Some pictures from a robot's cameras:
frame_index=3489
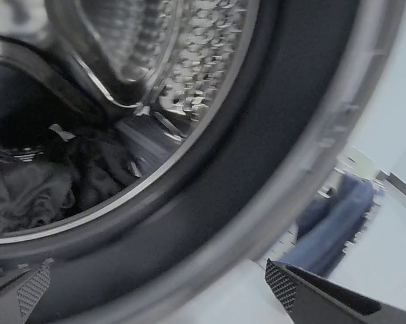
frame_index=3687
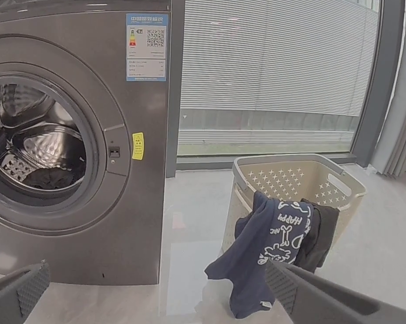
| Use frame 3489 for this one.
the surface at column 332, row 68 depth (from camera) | 0.11 m. |
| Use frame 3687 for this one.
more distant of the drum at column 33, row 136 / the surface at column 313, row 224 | The drum at column 33, row 136. |
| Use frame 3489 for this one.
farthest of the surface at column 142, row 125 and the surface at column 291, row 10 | The surface at column 142, row 125. |
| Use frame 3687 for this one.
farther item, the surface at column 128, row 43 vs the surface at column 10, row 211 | The surface at column 10, row 211. |
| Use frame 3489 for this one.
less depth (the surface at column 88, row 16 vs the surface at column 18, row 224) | The surface at column 18, row 224. |
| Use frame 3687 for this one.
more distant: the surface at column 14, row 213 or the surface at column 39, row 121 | The surface at column 39, row 121. |
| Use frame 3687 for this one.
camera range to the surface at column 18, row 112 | 0.57 m. |
